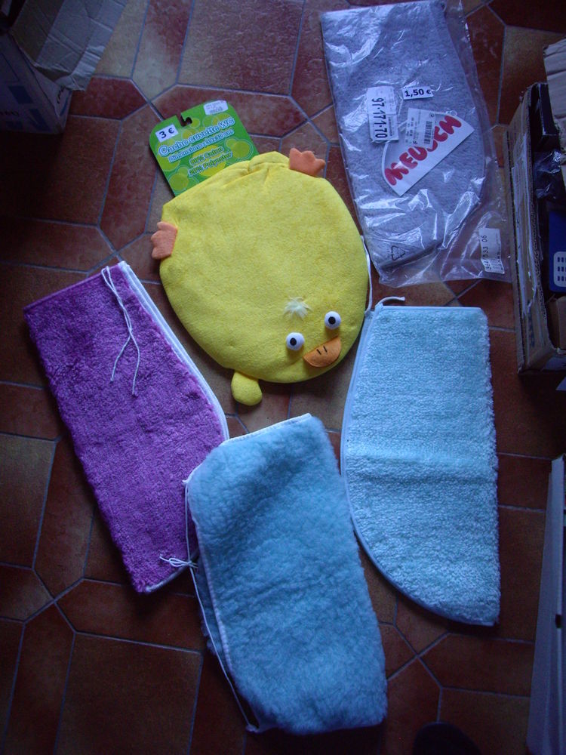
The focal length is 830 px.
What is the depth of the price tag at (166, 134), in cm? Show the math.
Opposite edges: (156, 137), (176, 128)
Physical size ≈ 4.1 cm
Size in the image = √((176 − 156)² + (137 − 128)²) = 22 px
Distance from the camera = focal length × physical size ÷ size in the image = 830 × 4.1 ÷ 22 = 154.7 cm
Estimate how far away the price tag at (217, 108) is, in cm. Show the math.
Opposite edges: (204, 110), (228, 104)
Physical size ≈ 4.7 cm
Size in the image = √((228 − 204)² + (110 − 104)²) = 25 px
Distance from the camera = focal length × physical size ÷ size in the image = 830 × 4.7 ÷ 25 = 156.0 cm
